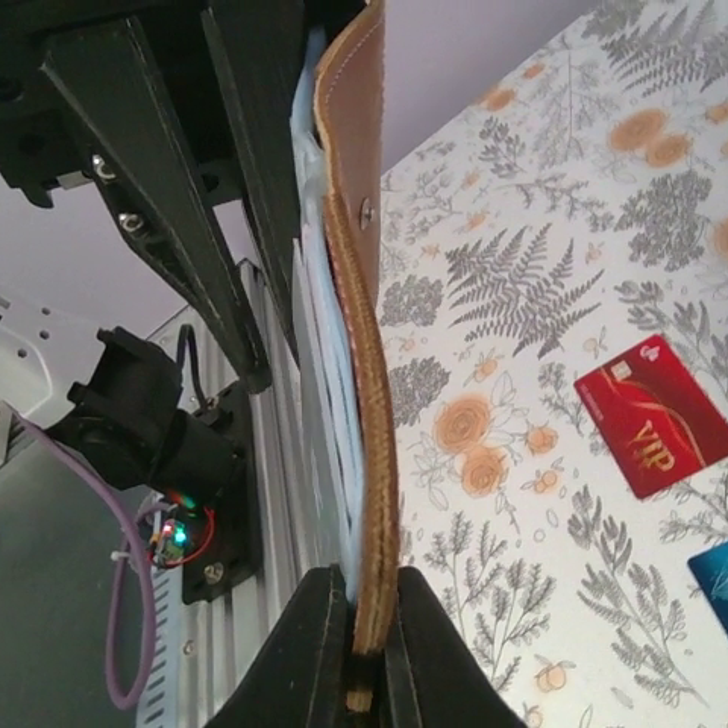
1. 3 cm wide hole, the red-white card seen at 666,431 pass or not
No.
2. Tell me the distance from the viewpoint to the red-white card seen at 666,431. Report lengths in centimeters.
32.4 cm.
